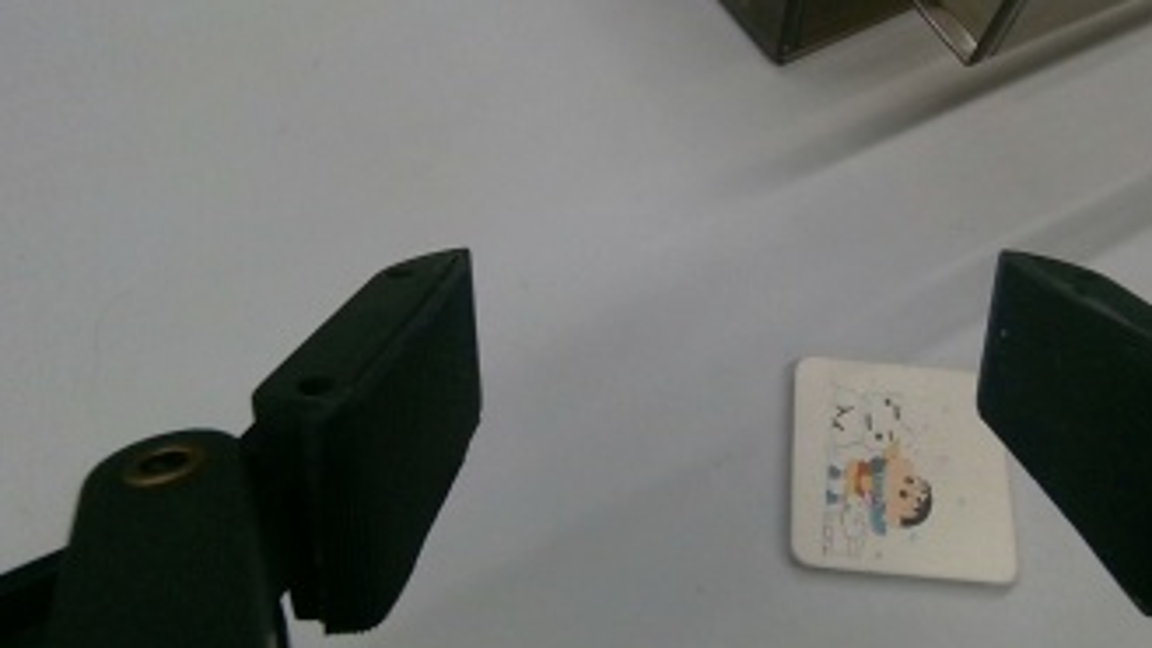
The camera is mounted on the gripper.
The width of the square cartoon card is 5.8 cm.
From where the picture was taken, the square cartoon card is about 19.7 cm away.
